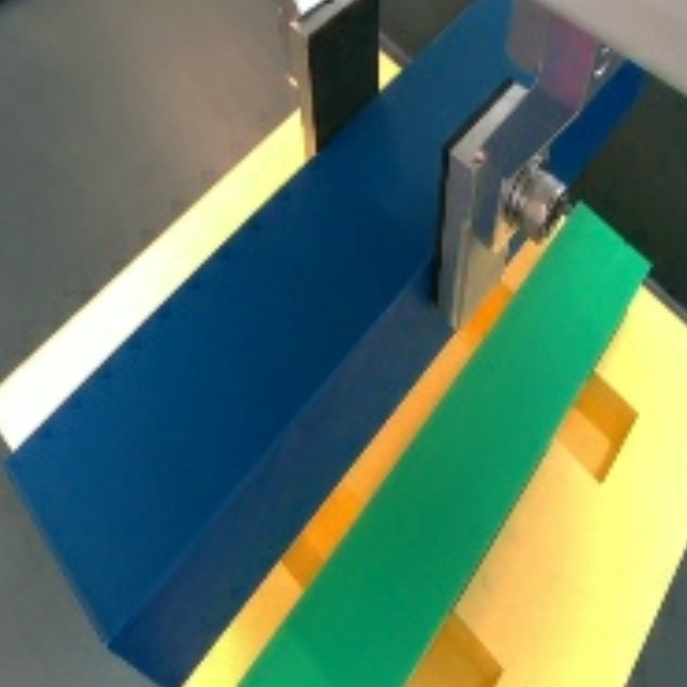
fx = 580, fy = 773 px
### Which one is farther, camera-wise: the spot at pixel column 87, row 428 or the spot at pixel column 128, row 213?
The spot at pixel column 128, row 213.

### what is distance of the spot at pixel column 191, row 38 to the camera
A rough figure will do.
0.39 meters.

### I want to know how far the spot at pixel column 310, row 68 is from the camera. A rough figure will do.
0.14 meters.

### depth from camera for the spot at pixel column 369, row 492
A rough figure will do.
0.22 meters.

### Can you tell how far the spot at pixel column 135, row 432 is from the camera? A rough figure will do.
0.12 meters.

